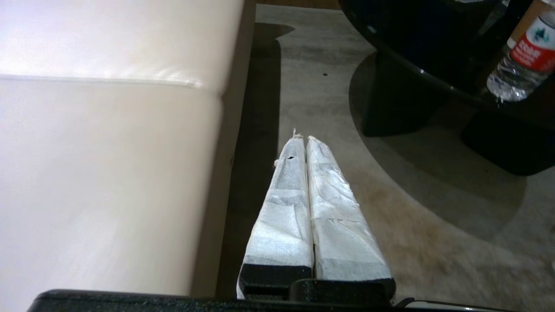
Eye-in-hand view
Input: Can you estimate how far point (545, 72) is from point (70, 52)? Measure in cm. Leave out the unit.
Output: 78.3
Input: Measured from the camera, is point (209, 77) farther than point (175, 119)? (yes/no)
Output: Yes.
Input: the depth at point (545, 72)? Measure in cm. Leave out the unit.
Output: 42.5
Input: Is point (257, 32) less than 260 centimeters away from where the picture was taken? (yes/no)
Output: Yes.
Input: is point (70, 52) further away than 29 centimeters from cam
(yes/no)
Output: Yes.
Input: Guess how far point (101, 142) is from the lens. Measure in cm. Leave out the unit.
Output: 37.2
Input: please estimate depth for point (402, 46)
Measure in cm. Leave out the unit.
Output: 56.3
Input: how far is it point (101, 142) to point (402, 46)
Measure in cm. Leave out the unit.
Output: 56.3
